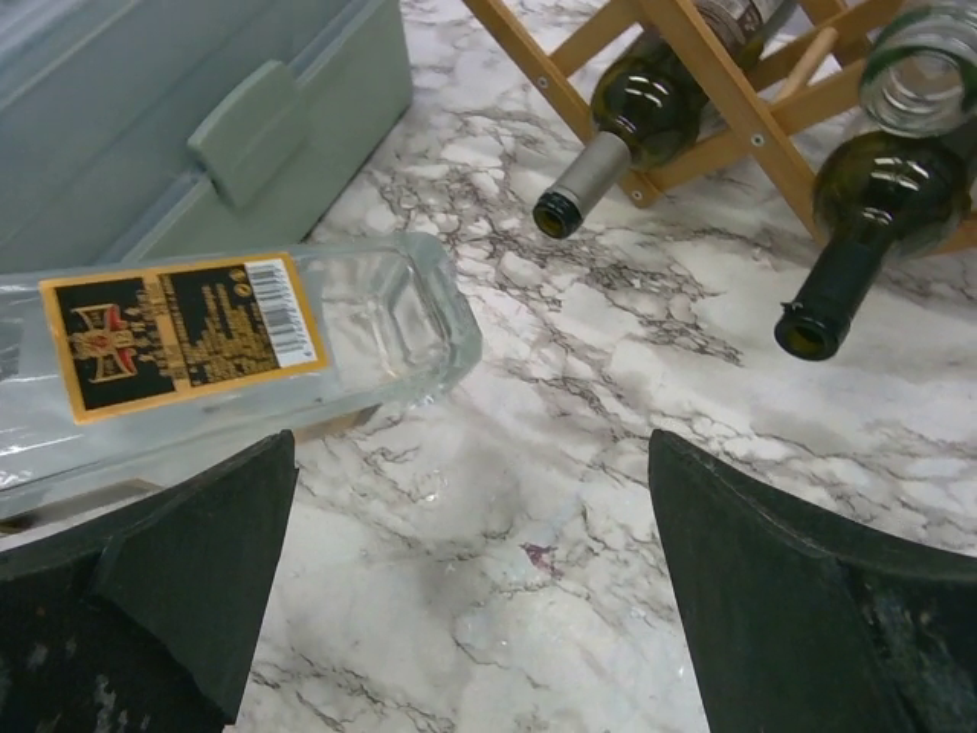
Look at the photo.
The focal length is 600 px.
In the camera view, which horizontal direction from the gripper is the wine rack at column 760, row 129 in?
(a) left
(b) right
(b)
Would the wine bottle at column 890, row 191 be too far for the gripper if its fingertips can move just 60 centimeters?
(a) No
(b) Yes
(a)
